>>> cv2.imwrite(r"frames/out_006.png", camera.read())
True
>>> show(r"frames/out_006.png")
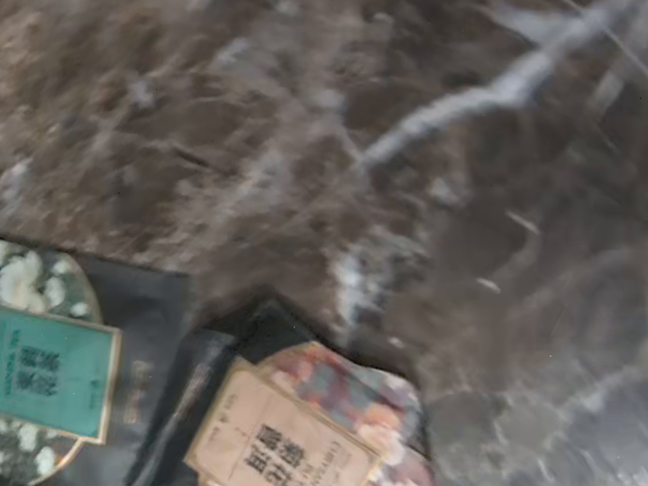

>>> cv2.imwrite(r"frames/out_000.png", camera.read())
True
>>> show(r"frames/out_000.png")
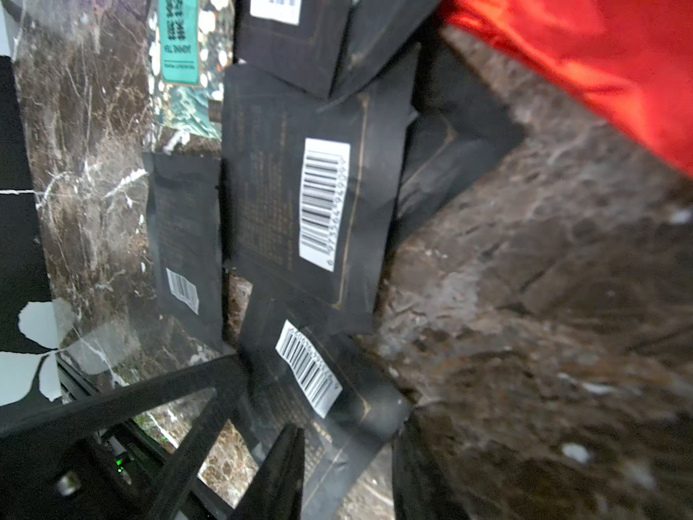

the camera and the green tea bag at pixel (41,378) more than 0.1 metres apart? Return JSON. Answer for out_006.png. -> {"value": true}
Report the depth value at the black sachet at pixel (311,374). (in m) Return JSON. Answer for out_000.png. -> {"value_m": 0.115}
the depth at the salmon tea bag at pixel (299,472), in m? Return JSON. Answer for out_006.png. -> {"value_m": 0.185}
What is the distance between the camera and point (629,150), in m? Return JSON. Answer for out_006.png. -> {"value_m": 0.183}
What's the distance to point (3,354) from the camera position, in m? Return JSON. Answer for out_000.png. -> {"value_m": 0.378}
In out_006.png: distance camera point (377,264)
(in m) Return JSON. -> {"value_m": 0.189}
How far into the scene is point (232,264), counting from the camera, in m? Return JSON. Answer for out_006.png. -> {"value_m": 0.193}
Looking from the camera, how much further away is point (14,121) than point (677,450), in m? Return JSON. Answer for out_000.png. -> {"value_m": 0.316}
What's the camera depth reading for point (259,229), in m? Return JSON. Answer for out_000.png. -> {"value_m": 0.115}
